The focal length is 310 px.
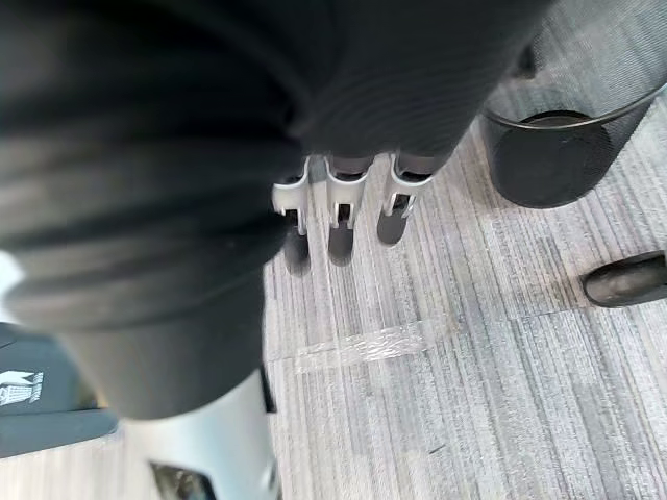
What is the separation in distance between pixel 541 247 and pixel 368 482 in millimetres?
531

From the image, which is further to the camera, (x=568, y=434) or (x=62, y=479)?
(x=62, y=479)

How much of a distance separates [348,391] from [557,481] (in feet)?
1.176

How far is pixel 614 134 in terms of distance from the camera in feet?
1.501

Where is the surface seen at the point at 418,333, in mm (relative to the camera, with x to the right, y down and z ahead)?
(181, 137, 605)

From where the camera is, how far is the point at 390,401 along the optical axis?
1.989 feet

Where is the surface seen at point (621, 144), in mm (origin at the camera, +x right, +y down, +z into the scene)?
(452, -180, 471)

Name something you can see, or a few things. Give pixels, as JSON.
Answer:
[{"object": "black mesh bin", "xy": [558, 146]}]

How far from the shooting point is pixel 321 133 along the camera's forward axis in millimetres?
68

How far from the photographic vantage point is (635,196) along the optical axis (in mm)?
485

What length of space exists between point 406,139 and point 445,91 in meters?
0.014

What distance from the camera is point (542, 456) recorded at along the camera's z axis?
0.484 metres

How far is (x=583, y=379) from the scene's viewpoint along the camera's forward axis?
0.479 metres

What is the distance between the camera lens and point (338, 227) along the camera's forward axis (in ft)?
0.508

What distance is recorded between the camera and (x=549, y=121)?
55.7cm

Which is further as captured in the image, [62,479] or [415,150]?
[62,479]

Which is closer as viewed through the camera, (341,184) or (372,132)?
(372,132)

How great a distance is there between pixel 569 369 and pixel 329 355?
422 millimetres
